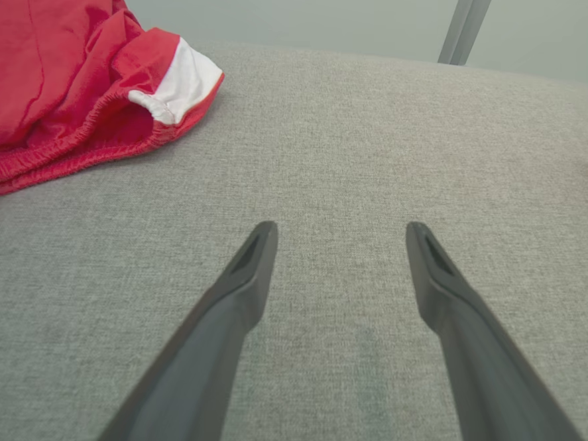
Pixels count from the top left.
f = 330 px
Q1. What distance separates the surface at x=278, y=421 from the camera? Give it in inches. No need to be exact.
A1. 5

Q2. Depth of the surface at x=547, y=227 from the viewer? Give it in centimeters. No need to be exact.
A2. 18

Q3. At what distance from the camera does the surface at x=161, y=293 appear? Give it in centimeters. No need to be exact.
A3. 15

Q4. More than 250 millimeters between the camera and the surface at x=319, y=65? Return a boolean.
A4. True

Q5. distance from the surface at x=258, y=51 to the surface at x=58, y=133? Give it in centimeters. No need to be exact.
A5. 20

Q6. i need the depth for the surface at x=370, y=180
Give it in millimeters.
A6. 198

